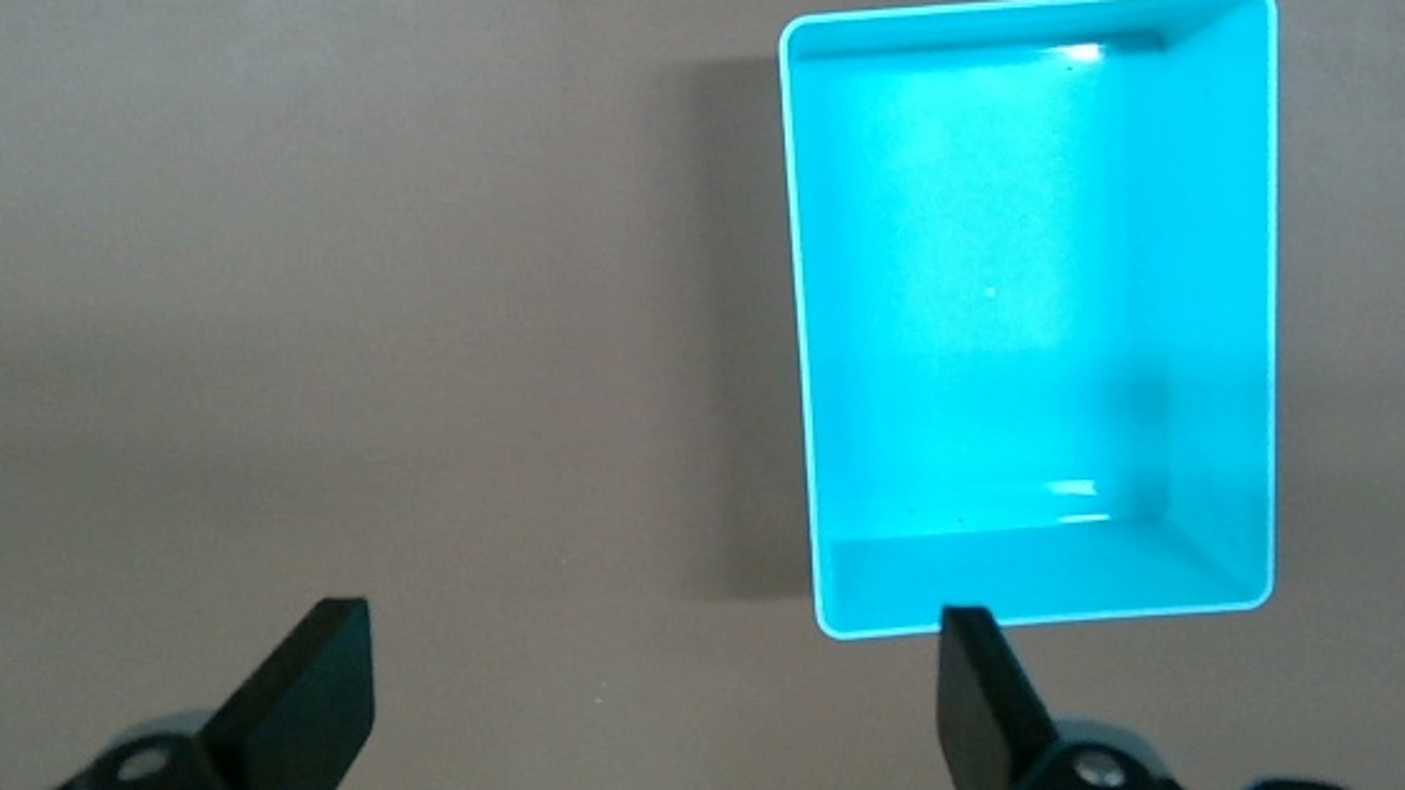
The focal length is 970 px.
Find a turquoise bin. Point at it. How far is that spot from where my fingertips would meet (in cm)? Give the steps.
Where the fingertips would meet: pixel (664, 626), depth ≈ 16.4 cm
Turquoise bin: pixel (1036, 181), depth ≈ 57.5 cm
Ahead = object depth - fingertip depth = 57.5 - 16.4 = 41.1 cm
Right of the fingertips ≈ 19.4 cm
Down from the fingertips ≈ -11.5 cm
Straight-line distance = √(ahead² + right² + down²) = √(41.1² + 19.4² + (-11.5)²) = 46.9 cm
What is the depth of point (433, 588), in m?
0.61
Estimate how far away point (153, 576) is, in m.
0.61
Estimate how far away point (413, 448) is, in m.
0.60
